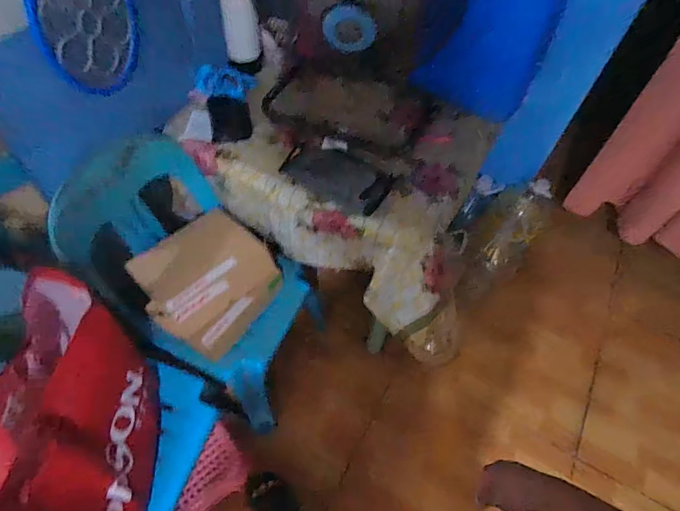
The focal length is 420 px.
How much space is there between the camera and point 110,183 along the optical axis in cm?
99.6

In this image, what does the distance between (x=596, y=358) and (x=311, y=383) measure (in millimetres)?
1043

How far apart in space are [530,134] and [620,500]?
3.953 feet

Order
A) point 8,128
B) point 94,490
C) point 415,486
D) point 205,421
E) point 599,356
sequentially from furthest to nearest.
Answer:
1. point 599,356
2. point 415,486
3. point 205,421
4. point 8,128
5. point 94,490

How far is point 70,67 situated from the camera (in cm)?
82.8

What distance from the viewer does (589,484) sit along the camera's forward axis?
4.413 ft

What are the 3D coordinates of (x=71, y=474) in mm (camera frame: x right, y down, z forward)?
(-445, 364, 696)

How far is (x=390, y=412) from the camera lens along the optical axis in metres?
1.447

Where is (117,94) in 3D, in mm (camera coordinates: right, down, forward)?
(-515, -371, 969)

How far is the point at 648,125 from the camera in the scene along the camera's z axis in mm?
1535

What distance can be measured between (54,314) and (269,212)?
51.1 centimetres

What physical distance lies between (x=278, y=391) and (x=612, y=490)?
112.8cm

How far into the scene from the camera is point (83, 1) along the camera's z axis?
815 millimetres

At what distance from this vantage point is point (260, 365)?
1077 millimetres

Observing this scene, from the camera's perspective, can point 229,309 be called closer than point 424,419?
Yes

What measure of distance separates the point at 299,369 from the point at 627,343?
1.271 m

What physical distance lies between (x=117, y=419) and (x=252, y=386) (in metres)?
0.329

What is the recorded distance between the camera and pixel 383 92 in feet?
4.180

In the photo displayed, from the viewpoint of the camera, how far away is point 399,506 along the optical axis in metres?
1.350

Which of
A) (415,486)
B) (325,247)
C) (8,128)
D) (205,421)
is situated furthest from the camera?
(415,486)

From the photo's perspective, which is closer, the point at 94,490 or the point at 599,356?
the point at 94,490

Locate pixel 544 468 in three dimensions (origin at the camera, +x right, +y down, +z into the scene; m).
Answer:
(0.645, 0.674, 1.324)
